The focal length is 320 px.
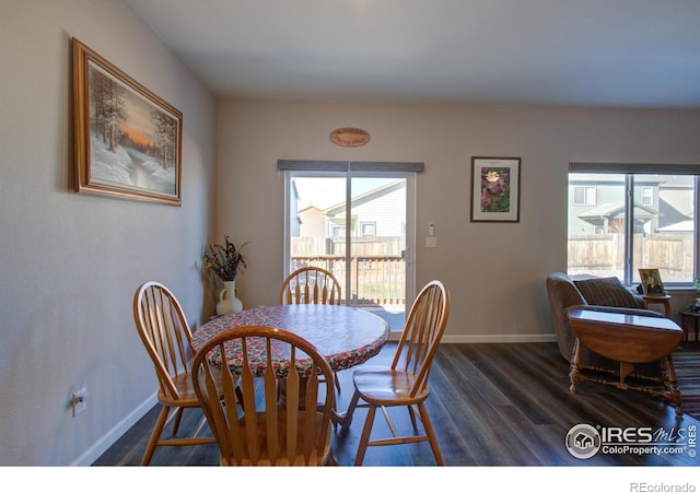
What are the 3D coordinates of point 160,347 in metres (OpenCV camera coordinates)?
(-0.93, 0.50, 1.57)

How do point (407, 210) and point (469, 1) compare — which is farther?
point (407, 210)

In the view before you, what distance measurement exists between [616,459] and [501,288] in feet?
6.44

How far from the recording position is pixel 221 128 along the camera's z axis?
331 centimetres

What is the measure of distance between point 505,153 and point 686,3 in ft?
5.51

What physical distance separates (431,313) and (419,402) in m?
0.44

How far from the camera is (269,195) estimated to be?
335 cm

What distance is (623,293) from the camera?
3.02m

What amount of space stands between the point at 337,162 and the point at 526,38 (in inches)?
72.5

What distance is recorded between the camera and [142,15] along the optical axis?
6.55 ft

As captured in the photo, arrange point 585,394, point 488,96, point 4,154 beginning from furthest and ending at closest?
1. point 488,96
2. point 585,394
3. point 4,154

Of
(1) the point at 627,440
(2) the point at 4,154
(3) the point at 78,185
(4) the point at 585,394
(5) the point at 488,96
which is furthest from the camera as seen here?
(5) the point at 488,96

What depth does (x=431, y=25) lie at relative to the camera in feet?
6.82

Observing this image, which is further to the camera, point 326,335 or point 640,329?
point 640,329

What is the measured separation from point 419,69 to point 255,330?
102 inches

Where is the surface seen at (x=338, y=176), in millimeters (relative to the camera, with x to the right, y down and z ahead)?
(-124, -750, 3447)

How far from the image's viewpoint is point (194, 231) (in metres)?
2.81

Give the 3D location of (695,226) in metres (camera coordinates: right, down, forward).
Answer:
(3.95, -0.22, 3.65)

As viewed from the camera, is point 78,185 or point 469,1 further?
point 469,1

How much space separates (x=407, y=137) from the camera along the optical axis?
341 cm

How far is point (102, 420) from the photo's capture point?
1.71 meters

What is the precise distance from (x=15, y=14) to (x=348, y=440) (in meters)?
2.44

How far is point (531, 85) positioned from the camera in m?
2.95
